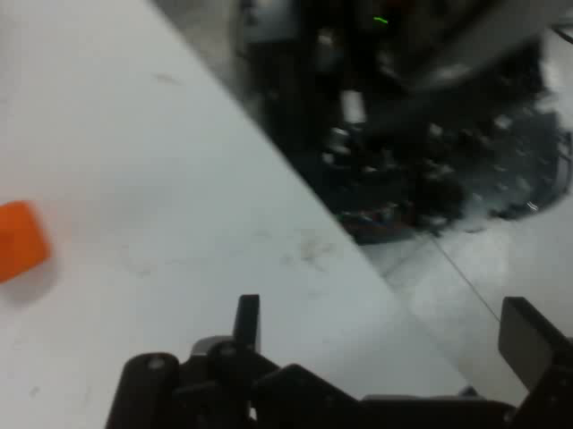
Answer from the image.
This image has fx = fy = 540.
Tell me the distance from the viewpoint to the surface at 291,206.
44.5 centimeters.
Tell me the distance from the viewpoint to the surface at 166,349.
43.5 centimeters.
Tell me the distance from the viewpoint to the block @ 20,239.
38.9 centimeters.
